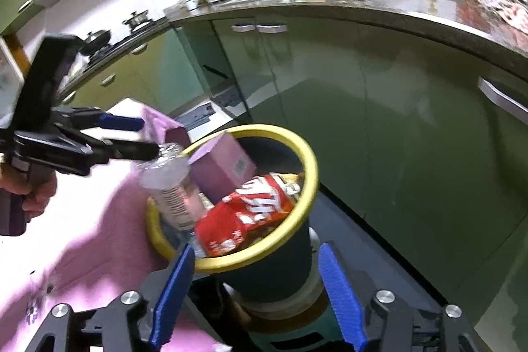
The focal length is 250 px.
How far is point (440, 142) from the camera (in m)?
0.362
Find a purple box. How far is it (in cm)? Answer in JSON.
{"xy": [220, 165], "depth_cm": 32.0}
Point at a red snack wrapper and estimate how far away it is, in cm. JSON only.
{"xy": [266, 198], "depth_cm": 25.8}
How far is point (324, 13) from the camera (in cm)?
41.3
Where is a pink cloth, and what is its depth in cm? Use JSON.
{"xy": [87, 251], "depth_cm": 24.9}
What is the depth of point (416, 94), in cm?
35.5
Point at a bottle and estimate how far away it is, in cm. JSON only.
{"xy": [166, 177], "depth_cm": 26.4}
